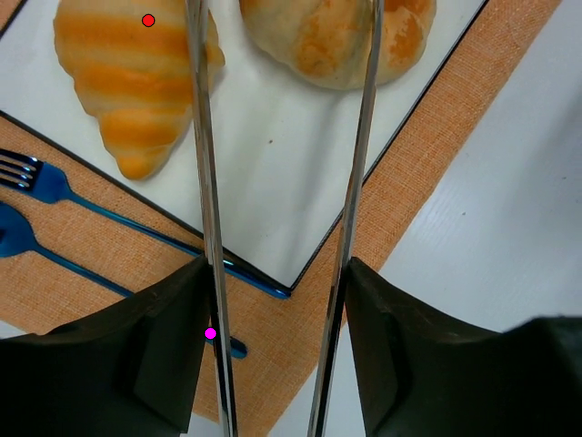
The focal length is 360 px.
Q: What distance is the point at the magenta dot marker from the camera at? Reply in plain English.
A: Looks like 24.1 cm.
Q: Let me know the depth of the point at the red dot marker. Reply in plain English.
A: Somewhere near 16.4 cm.
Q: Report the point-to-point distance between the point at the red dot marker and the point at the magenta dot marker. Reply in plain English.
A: approx 18.7 cm
